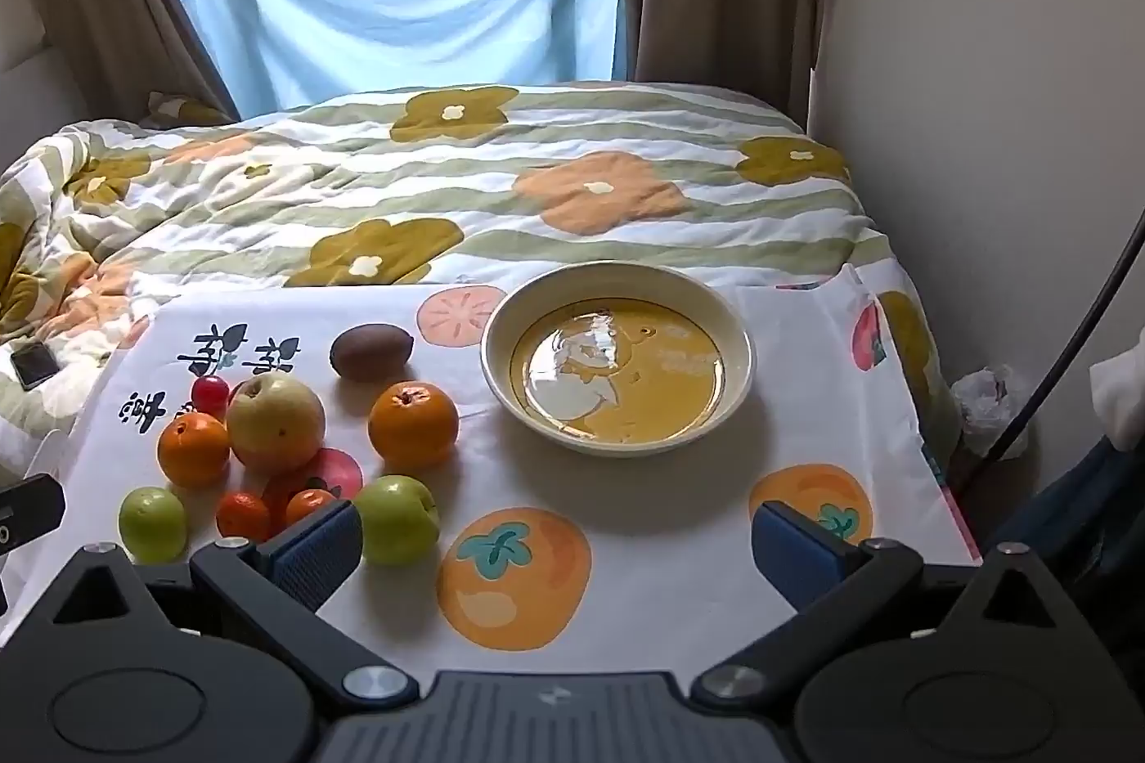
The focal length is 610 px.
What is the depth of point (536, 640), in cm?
32.3
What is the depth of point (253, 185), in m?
1.108
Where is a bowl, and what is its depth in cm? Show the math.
Position in the image: (736, 382)
Endpoints: (482, 359), (753, 359)
Size in pixels = 753 - 482 = 271 px
Real size ≈ 19.9 cm
Depth = focal length × real size / size in pixels = 610 × 19.9 / 271 = 44.8 cm
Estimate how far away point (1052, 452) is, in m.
0.670
